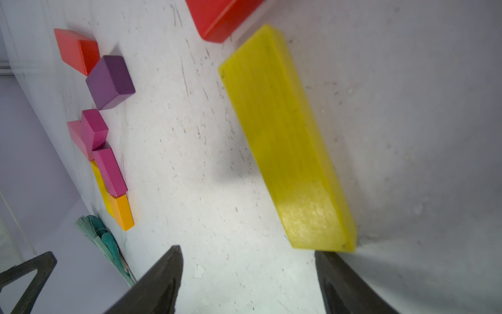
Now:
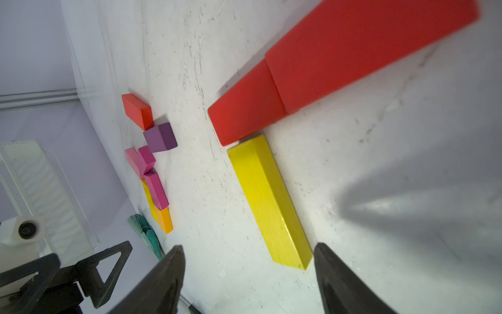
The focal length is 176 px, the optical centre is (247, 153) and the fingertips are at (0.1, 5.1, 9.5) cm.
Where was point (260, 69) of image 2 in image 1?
out of view
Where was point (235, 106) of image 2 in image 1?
out of view
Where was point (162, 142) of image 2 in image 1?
[111, 82]
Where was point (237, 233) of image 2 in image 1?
[220, 207]
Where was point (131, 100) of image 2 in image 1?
[67, 33]
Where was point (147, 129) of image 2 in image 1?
[90, 71]
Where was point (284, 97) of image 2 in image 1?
out of view
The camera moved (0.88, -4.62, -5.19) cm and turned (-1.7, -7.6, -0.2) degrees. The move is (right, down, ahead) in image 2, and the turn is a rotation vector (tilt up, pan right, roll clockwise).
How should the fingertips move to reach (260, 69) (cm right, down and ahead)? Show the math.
Match in image 1: out of view, so can't triangulate
Depth by eye ≈ 8.9 cm
Right of the camera ≈ 0.7 cm
Down from the camera ≈ -4.0 cm
Offset = (right, down, depth) - fingertips = (0.7, -4.0, 8.9) - (0.1, 5.1, 9.5) = (0.6, -9.1, -0.6) cm
Would closing now pinch that exact spot? no
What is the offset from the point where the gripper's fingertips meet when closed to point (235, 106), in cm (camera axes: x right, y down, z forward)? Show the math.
Match in image 1: out of view, so can't triangulate
Depth by eye ≈ 11.0 cm
Right of the camera = (x - centre x) × depth / focal length = (235 - 247) × 11.0 / 176 = -0.8 cm
Down from the camera = (y - centre y) × depth / focal length = (106 - 153) × 11.0 / 176 = -2.9 cm
Offset = (right, down, depth) - fingertips = (-0.8, -2.9, 11.0) - (0.1, 5.1, 9.5) = (-0.9, -8.0, 1.5) cm
Would closing now pinch that exact spot? no
